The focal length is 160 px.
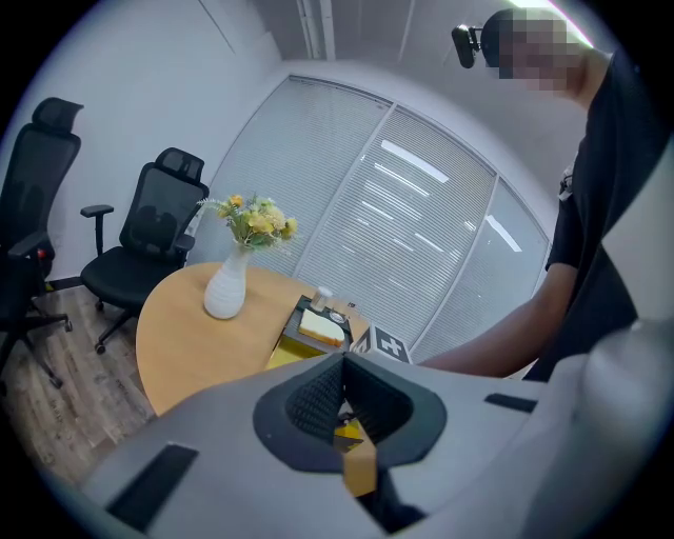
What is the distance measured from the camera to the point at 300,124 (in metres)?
1.019

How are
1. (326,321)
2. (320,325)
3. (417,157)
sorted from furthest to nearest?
(417,157)
(326,321)
(320,325)

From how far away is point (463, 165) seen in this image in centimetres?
97.9

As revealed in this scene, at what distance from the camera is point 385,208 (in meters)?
1.075

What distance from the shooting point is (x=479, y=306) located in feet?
3.594

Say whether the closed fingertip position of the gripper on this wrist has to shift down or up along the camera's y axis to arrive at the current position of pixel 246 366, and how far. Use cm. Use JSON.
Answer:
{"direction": "down", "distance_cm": 14.6}

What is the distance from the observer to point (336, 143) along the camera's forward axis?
1.028 metres

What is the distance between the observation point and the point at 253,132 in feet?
3.401

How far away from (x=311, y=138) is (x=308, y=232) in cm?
77.1

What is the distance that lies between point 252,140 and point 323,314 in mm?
1551

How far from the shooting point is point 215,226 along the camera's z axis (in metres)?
1.165

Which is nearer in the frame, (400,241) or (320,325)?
(320,325)

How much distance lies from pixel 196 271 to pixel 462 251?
5.277ft

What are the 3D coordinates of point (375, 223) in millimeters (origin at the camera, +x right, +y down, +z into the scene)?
(261, -338, 1094)

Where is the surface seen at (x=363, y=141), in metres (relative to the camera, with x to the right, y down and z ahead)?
(0.190, -0.992, 1.012)

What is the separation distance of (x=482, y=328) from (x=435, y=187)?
51.66 inches

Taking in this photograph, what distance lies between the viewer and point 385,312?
1.165 m

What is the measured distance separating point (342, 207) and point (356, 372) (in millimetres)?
1130

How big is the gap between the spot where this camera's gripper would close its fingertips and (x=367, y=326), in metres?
0.805

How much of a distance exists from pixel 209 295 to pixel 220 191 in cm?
132.5

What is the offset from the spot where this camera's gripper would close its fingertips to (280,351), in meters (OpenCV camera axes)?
(-0.155, 0.149, 0.254)

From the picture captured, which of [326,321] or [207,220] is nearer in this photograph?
[326,321]

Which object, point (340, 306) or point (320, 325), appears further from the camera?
point (340, 306)

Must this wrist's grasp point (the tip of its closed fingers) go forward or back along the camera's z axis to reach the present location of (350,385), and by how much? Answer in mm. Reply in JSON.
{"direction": "back", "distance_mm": 22}

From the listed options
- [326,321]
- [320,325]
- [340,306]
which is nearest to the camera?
[320,325]

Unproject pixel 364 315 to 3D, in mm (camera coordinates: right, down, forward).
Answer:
(198, 340, 1180)

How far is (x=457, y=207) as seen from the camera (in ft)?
3.376
